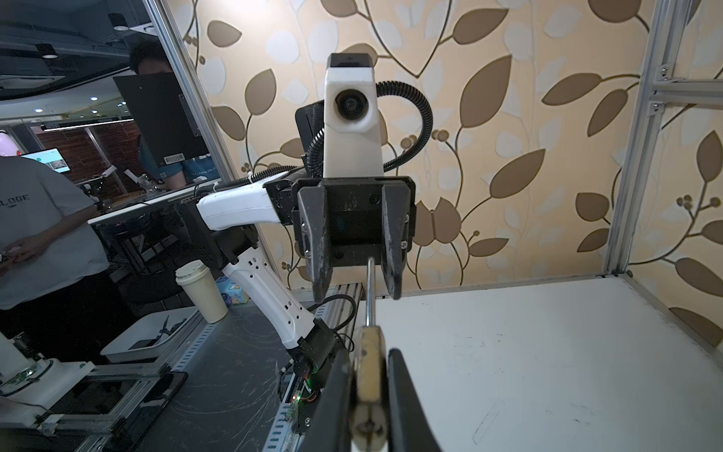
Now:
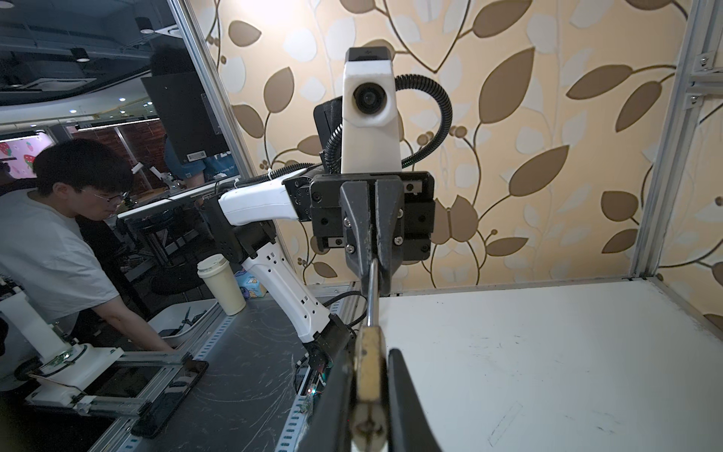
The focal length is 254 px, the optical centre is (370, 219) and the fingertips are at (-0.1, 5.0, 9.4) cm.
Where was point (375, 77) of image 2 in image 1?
[357, 84]
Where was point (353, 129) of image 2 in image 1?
[335, 134]
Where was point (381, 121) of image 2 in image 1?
[362, 127]
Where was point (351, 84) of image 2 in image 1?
[332, 91]
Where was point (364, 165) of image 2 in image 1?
[346, 169]
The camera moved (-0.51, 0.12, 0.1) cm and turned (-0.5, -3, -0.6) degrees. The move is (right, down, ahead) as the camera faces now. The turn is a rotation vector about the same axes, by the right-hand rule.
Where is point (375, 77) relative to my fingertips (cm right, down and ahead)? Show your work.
In image 1: (357, 84)
Lens distortion: small
Without the rotation = (357, 84) rotated by (0.5, 3, 0.6) degrees = (372, 81)
Shift in y = 81 - 77 = 4 px, too small to triangulate
Depth by eye ≈ 15.3 cm
Right of the camera ≈ 0.3 cm
Down from the camera ≈ -8.0 cm
From the fingertips = (right, down, depth) - fingertips = (0.3, -8.0, 15.3) - (-0.1, 5.0, 9.4) = (0.4, -13.0, 5.9) cm
If I closed now, would that point be between the fingertips? no
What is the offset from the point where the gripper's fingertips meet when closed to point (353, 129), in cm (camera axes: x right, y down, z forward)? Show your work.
In image 1: (335, 134)
Lens distortion: small
Without the rotation = (335, 134) rotated by (0.5, 3, 0.6) degrees = (349, 132)
Shift in x = 349 - 353 = -4 px, too small to triangulate
Depth by eye ≈ 18.1 cm
Right of the camera ≈ -1.2 cm
Down from the camera ≈ -6.1 cm
From the fingertips = (right, down, depth) - fingertips = (-1.2, -6.1, 18.1) - (-0.1, 5.0, 9.4) = (-1.1, -11.1, 8.7) cm
If I closed now, would that point be between the fingertips? no
